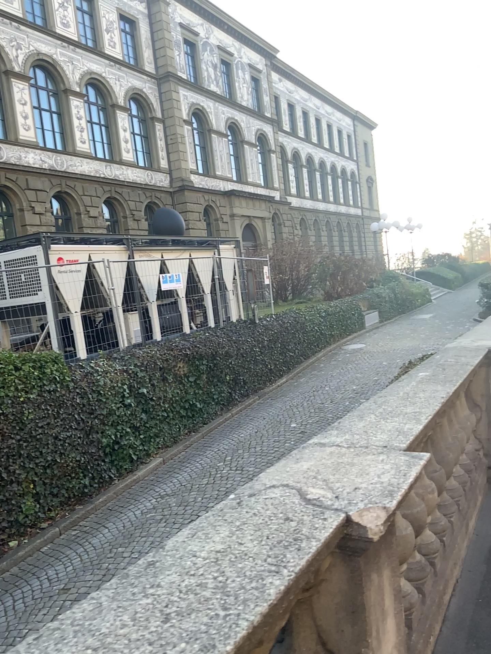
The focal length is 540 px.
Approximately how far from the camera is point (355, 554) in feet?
4.64

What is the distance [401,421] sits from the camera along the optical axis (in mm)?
2053

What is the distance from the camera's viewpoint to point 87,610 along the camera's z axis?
3.12 feet

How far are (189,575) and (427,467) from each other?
7.11 ft

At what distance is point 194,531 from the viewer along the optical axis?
3.99 feet

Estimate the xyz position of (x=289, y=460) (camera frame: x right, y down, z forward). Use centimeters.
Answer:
(14, 43, 167)

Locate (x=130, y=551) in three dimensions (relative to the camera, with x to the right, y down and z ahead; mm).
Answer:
(-248, 506, 1180)

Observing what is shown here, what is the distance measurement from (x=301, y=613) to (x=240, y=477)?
395 mm

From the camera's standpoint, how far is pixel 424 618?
2.28 m

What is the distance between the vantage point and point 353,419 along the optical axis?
2104mm

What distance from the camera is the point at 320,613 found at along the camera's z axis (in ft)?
4.83

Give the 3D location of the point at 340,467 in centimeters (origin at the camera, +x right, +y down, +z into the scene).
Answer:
(28, 43, 157)

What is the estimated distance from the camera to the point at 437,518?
287 centimetres

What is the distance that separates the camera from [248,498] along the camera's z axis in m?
1.37
